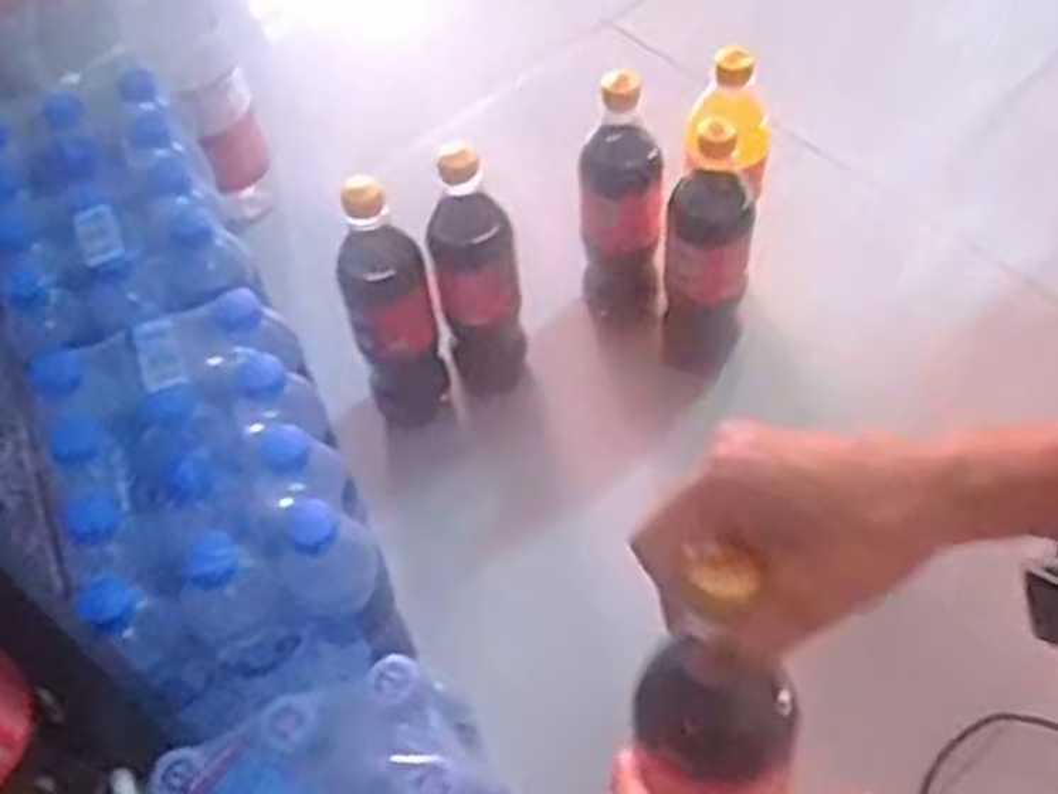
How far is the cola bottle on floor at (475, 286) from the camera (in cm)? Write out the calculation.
Opposite edges: (449, 145), (508, 391)
Physical size ≈ 20.3 cm
Size in the image = √((508 − 449)² + (391 − 145)²) = 253 px
Focal length ≈ 1130 px
Distance = focal length × physical size ÷ size in the image = 1130 × 20.3 ÷ 253 = 90.7 cm
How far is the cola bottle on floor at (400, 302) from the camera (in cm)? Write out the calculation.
Opposite edges: (356, 174), (420, 426)
Physical size ≈ 20.8 cm
Size in the image = √((420 − 356)² + (426 − 174)²) = 260 px
Distance = focal length × physical size ÷ size in the image = 1130 × 20.8 ÷ 260 = 90.4 cm
